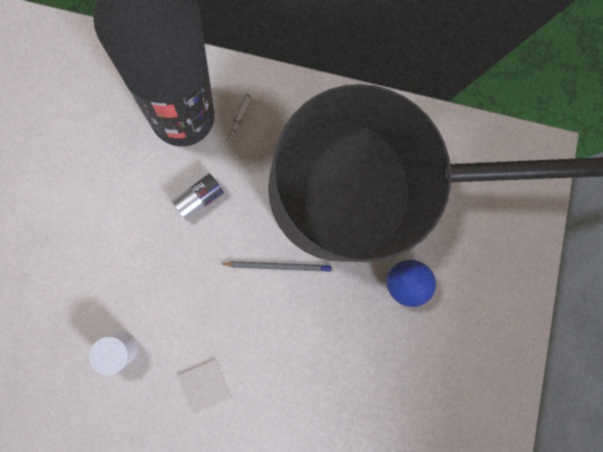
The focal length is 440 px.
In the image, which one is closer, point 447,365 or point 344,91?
point 344,91

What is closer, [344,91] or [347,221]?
[344,91]

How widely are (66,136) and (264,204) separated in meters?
0.276

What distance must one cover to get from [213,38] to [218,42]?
0.067 feet

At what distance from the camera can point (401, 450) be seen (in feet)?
1.925

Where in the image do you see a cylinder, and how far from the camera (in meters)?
(113, 352), 0.496 meters

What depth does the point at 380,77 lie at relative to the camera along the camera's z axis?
3.730 feet

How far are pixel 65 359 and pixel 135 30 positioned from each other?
416mm

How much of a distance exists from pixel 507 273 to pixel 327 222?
257 mm

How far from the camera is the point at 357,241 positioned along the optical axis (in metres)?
0.602

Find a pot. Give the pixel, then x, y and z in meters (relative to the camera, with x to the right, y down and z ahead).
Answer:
(377, 174), at (0.102, -0.070, 0.615)

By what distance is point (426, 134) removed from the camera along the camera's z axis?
0.534 m

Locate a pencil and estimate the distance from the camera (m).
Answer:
(278,266), 0.579 m

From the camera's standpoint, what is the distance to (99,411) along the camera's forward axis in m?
0.537

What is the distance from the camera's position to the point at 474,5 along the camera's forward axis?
0.819 m

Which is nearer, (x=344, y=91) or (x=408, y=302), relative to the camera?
(x=344, y=91)

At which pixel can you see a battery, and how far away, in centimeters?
(197, 196), 54.9 centimeters

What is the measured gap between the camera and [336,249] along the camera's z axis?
1.958ft

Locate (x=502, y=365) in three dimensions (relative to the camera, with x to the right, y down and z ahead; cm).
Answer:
(26.6, 18.6, 61.7)

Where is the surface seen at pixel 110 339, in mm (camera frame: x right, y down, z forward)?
(-220, 131, 497)

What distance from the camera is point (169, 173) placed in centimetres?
57.9
